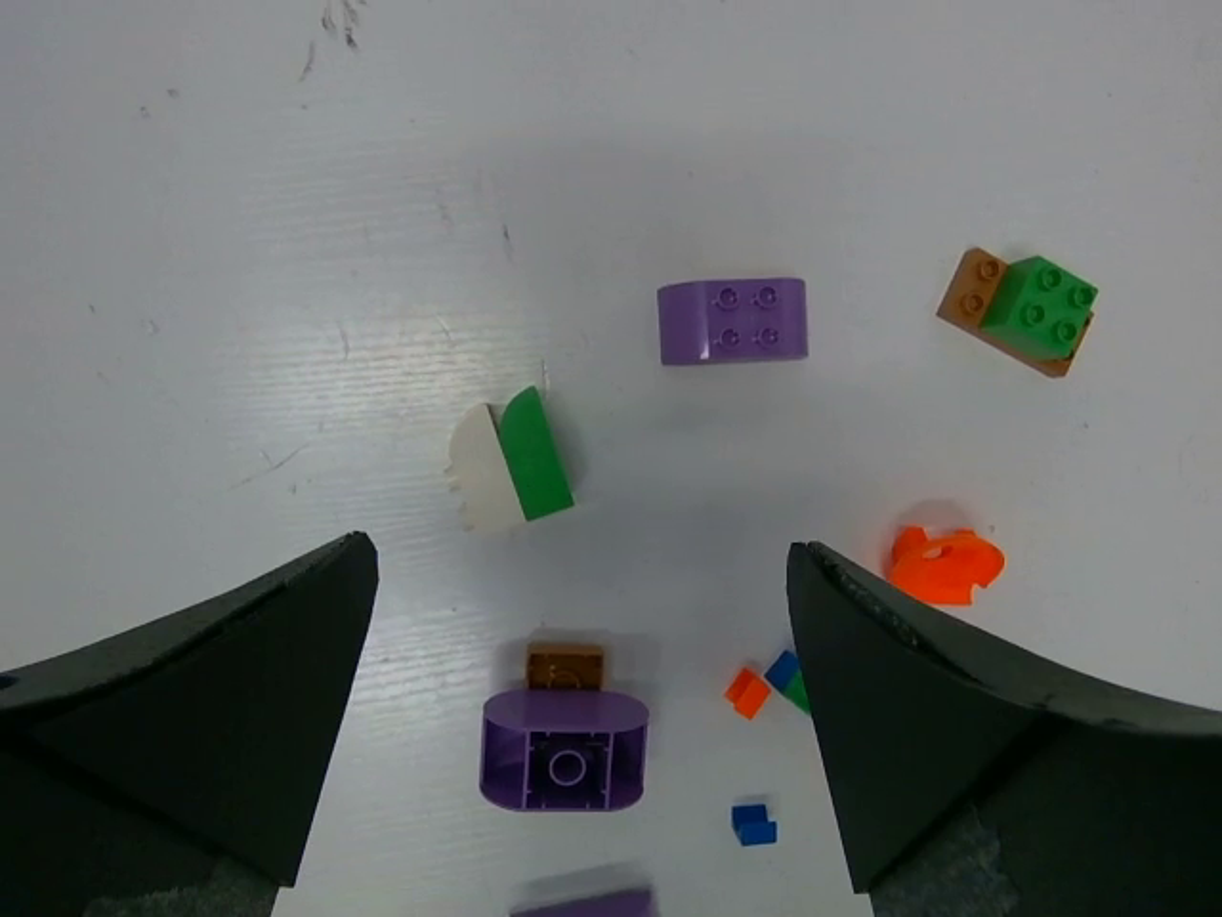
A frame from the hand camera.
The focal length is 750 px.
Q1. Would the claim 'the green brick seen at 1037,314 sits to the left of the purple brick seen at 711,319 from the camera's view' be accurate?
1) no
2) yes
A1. 1) no

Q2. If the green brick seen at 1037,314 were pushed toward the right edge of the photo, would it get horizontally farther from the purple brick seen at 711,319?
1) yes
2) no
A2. 1) yes

